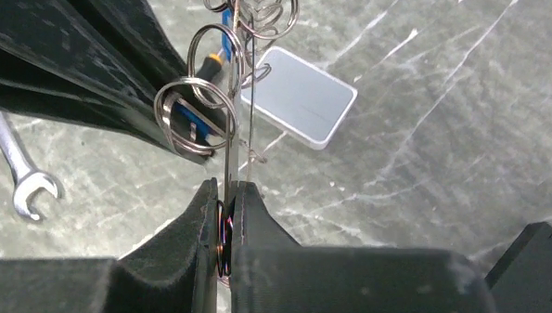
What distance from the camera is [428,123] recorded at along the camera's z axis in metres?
0.417

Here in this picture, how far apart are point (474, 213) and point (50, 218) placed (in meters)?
0.417

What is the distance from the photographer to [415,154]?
1.342 feet

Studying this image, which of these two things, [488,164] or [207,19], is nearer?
[488,164]

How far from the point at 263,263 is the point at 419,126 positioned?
1.349 feet

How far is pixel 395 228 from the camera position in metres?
0.390

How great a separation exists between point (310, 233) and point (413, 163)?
0.123 m

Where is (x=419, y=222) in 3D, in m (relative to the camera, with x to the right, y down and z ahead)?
(0.134, 0.062, 0.391)

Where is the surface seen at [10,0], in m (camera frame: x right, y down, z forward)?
(-0.053, -0.031, 0.075)

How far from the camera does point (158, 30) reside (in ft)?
0.347

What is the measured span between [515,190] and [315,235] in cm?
19.4

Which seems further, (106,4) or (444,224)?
(444,224)

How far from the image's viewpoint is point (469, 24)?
446mm

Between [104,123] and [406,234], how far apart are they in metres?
0.324

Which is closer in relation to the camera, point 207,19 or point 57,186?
point 57,186

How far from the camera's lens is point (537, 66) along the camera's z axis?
431 mm

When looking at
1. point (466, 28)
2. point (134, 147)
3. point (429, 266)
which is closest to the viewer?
point (429, 266)

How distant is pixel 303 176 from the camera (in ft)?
1.330

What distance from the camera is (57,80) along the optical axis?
0.355ft

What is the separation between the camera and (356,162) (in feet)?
1.339

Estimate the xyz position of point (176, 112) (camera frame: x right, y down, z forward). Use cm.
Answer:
(-3.0, -1.3, 11.8)

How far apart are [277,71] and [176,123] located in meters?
0.305

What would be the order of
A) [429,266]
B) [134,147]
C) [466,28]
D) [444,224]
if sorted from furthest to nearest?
[466,28] → [134,147] → [444,224] → [429,266]
